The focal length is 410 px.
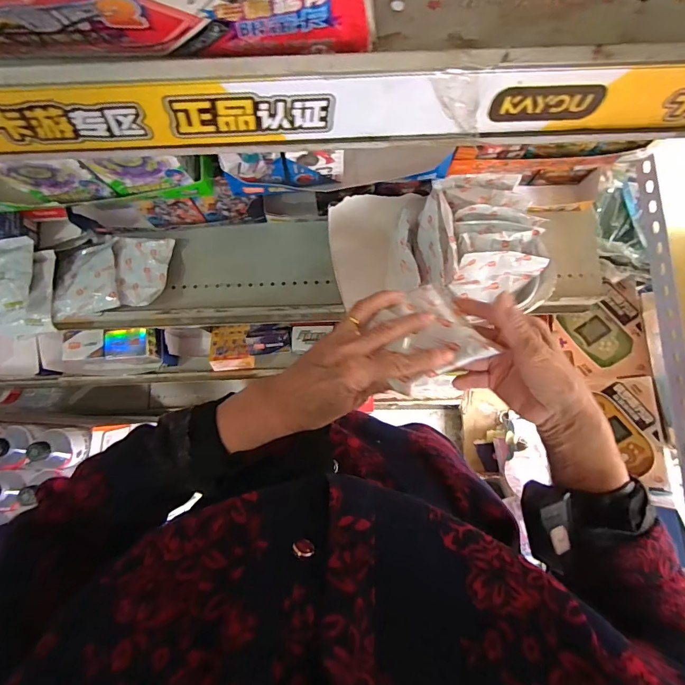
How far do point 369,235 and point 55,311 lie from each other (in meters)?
0.408

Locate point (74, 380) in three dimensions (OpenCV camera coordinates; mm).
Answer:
(-527, 75, 808)

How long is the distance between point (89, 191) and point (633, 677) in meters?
0.538

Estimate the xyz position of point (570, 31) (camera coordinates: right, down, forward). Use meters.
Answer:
(0.093, -0.127, 0.167)

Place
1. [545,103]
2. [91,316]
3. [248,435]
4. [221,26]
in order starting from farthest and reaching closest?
[91,316] → [248,435] → [545,103] → [221,26]

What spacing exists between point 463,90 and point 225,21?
0.300 feet

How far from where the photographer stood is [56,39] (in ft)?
0.482

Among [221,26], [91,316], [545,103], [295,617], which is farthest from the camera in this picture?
[91,316]

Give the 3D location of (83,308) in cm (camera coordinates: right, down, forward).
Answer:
(-32.2, -4.2, 51.1)

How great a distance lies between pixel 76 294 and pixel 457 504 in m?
0.503

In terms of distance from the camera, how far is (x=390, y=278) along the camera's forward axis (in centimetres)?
53.2

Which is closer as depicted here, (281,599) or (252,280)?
(281,599)

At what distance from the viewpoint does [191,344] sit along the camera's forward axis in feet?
2.659

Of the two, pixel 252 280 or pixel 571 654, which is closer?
pixel 571 654

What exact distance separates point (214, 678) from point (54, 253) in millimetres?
534

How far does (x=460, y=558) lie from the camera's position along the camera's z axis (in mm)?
214

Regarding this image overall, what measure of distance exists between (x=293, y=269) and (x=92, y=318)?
10.67 inches

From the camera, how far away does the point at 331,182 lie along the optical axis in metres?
0.442

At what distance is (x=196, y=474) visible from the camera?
31.6cm

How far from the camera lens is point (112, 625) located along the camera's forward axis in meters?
0.191

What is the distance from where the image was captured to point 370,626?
20.0 centimetres

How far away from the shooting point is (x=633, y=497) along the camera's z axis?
308 mm

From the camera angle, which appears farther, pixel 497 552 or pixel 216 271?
pixel 216 271
